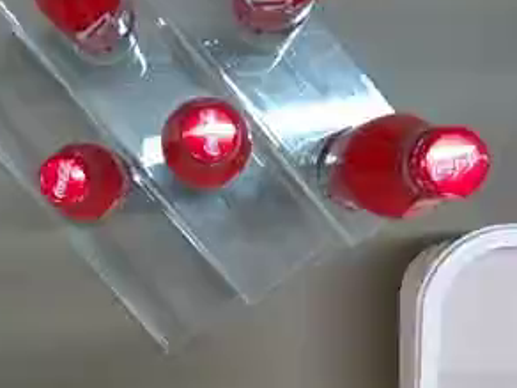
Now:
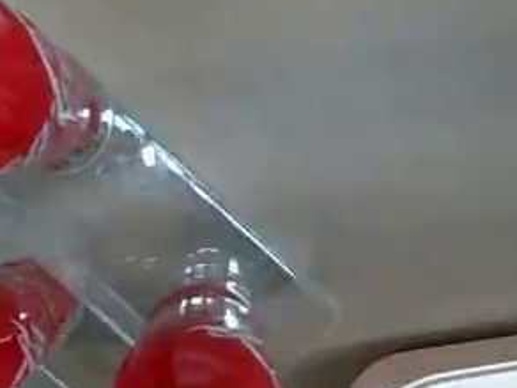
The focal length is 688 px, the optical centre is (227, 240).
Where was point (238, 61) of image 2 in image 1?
[357, 4]
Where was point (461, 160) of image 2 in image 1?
[514, 102]
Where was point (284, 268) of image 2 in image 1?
hidden
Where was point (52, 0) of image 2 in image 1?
out of view
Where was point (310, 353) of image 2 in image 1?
[383, 237]
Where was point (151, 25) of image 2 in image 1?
out of view
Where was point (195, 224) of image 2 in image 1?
hidden
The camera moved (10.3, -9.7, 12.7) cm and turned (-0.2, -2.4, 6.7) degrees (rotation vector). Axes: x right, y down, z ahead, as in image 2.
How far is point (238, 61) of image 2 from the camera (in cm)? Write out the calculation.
Match in image 1: (357, 4)
Lens distortion: small
Corrected for the turn = (357, 4) rotated by (0.2, 2.4, -6.7) degrees = (358, -16)
Parallax in x = 358 - 238 = 120 px
Pixels from centre = 358 - 227 = 131 px
Depth = (focal length * move right - pixels from centre * move ahead) / parallax = (688 * 10.3 - 131 * 12.7) / 120 = (7086.4 - 1663.7) / 120 = 5422.7 / 120 = 45.2 cm
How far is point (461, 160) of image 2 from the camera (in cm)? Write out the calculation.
Match in image 1: (514, 102)
Lens distortion: small
Corrected for the turn = (514, 102) rotated by (0.2, 2.4, -6.7) degrees = (530, 62)
Parallax in y = 62 - 160 = -98 px
Pixels from centre = 62 - 240 = -178 px
Depth = (focal length * move down - pixels from centre * move ahead) / parallax = (688 * (-9.7) - (-178) * 12.7) / (-98) = (-6673.6 - (-2260.6)) / (-98) = -4413 / (-98) = 45.0 cm
